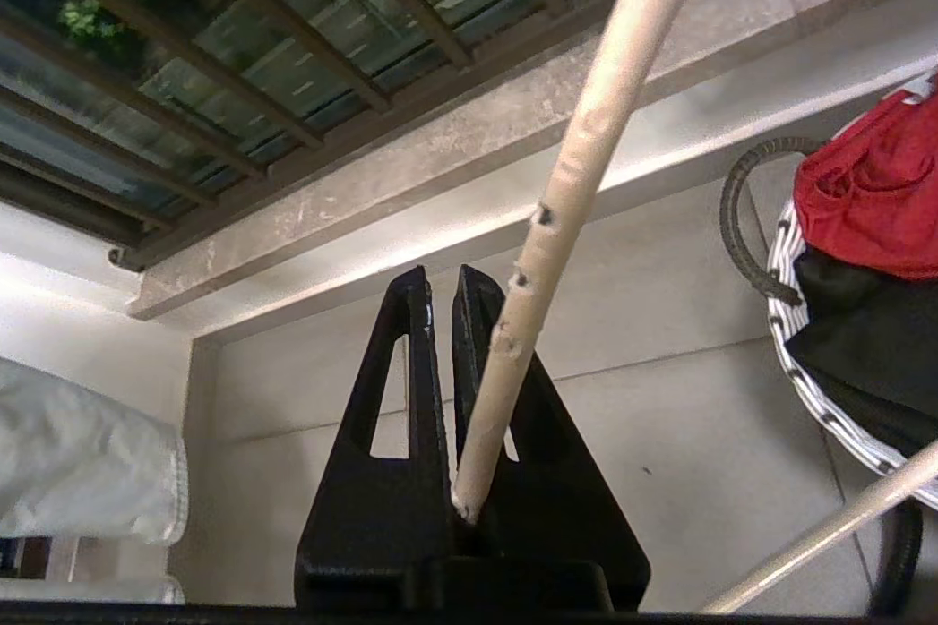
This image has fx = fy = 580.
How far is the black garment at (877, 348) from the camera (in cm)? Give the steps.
True span ≈ 11.9 cm
Edges: (869, 431), (885, 274)
Span in the image = sqrt((885 - 869)^2 + (431 - 274)^2) = 158 px
Depth = focal length * true span / span in the image = 580 * 11.9 / 158 = 43.7 cm
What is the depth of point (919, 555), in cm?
58.0
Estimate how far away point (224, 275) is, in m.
1.077
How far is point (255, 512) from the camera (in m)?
1.248
